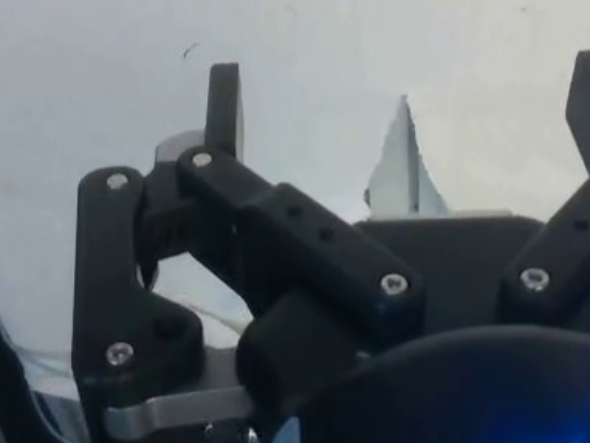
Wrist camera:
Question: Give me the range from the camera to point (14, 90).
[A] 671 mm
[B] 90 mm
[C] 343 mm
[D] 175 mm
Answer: [A] 671 mm

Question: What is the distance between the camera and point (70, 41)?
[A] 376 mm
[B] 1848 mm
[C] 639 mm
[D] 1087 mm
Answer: [C] 639 mm

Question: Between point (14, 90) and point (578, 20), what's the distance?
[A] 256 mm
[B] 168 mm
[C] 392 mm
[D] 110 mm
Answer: [C] 392 mm

